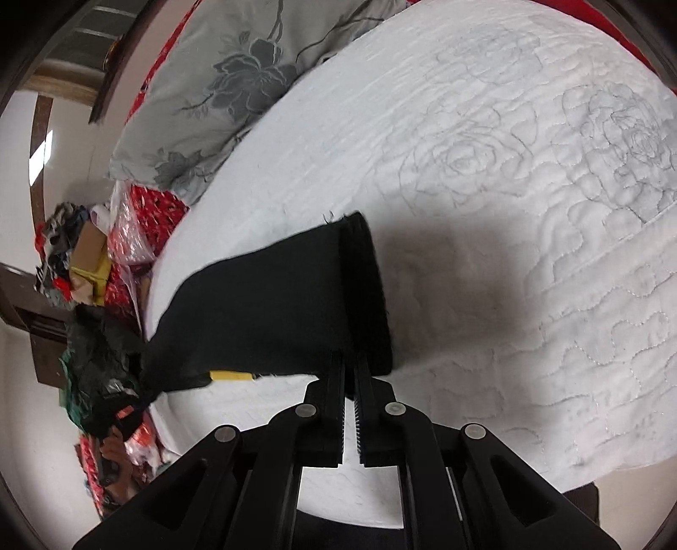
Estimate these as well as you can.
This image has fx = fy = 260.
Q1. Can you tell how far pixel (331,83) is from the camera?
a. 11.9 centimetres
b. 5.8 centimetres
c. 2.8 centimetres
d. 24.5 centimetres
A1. d. 24.5 centimetres

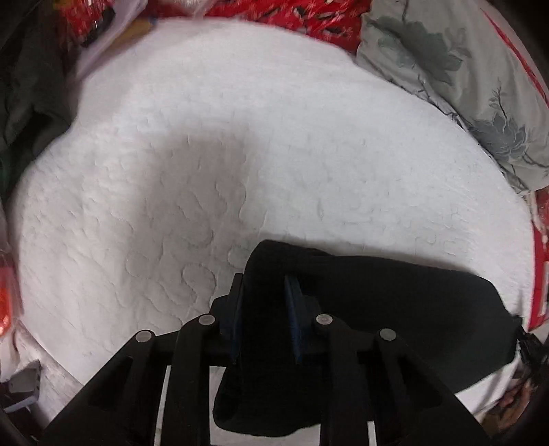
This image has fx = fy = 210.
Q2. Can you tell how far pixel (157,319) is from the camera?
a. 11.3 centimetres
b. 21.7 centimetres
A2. a. 11.3 centimetres

